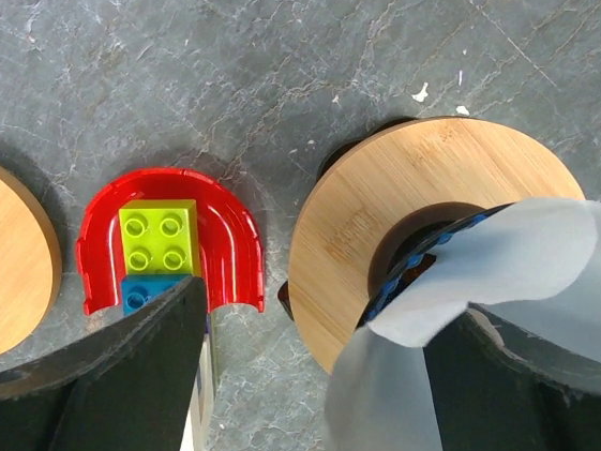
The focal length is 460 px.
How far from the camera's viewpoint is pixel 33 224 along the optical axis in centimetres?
23.7

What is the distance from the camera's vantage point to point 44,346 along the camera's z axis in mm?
285

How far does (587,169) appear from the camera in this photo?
10.31 inches

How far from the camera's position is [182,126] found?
0.250 meters

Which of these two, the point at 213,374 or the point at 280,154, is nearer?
the point at 280,154

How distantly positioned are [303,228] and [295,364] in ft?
0.496

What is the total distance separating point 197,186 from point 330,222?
0.091 metres

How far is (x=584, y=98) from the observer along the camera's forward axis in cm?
25.0

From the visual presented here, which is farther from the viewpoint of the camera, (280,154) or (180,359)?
(280,154)

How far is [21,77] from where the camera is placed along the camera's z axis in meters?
0.241

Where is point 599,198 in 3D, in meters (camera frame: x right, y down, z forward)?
(0.177, -0.016, 0.266)

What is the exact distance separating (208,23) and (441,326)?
0.637 ft

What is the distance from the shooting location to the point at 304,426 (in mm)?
305

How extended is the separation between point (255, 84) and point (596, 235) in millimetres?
184

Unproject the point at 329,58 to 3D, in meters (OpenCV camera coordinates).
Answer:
(0.015, -0.087, 0.242)

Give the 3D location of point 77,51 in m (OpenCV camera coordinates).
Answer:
(-0.113, -0.088, 0.238)

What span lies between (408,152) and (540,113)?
13.8 cm

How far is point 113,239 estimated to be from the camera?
0.241 m

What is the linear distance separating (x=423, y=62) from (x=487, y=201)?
113mm

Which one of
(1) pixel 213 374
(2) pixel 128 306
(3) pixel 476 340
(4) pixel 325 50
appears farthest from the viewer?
(1) pixel 213 374

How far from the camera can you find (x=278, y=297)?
0.266 m

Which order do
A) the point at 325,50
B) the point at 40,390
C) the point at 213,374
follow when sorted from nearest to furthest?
the point at 40,390 → the point at 325,50 → the point at 213,374

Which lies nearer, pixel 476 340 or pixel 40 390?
pixel 40 390
